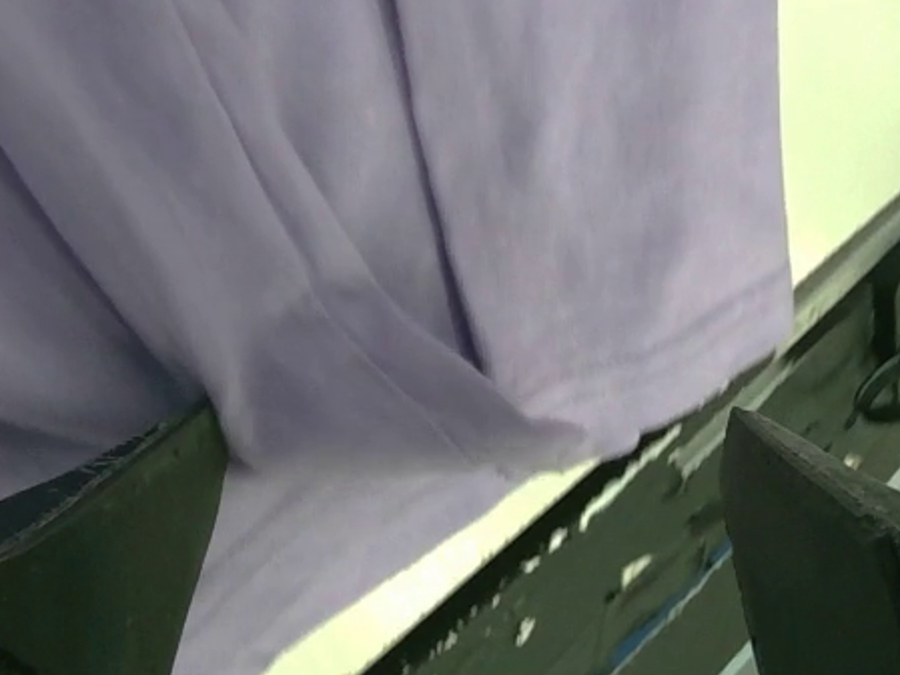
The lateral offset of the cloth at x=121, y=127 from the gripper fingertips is 5.1cm to the left.
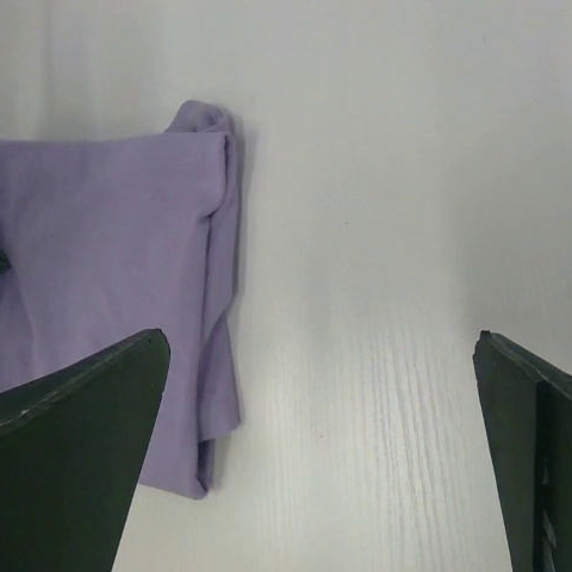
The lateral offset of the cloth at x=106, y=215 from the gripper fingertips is 14.7cm to the left.
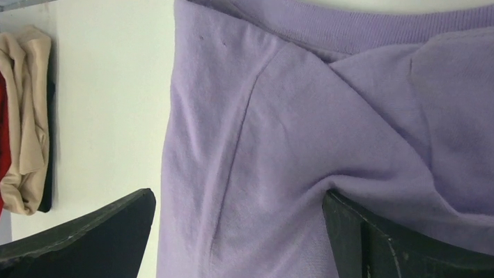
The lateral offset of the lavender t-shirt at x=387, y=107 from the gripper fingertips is 6.6cm to the right.
